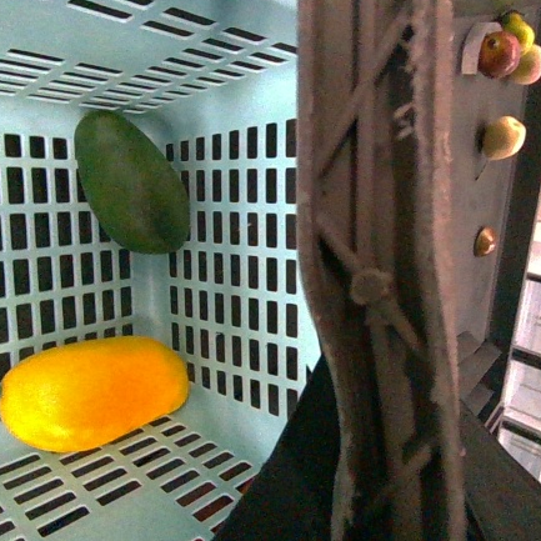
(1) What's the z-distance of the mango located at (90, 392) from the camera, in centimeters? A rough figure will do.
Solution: 30 cm
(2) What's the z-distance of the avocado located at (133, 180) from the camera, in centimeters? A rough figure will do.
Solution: 30 cm
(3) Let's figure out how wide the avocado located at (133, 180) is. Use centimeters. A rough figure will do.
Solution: 6 cm
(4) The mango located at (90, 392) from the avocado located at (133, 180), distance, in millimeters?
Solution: 131 mm
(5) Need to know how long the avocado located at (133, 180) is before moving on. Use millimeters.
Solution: 98 mm
